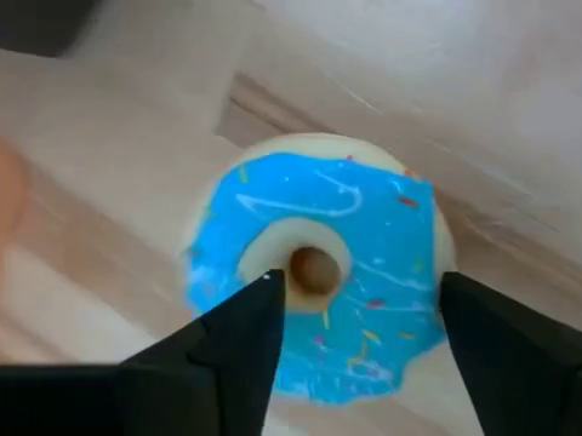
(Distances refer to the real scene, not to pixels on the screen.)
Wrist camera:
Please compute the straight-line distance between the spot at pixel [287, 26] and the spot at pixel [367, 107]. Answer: 3.7 centimetres.
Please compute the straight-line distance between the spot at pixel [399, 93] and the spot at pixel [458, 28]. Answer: 2.5 centimetres.
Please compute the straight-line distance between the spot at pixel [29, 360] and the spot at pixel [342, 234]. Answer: 18.6 centimetres.
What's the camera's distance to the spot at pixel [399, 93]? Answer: 12.1 centimetres.
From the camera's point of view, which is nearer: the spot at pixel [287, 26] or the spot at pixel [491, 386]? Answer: The spot at pixel [491, 386].
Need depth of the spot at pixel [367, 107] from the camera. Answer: 12.5 centimetres.
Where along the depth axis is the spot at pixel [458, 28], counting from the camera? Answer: 11.2 centimetres.
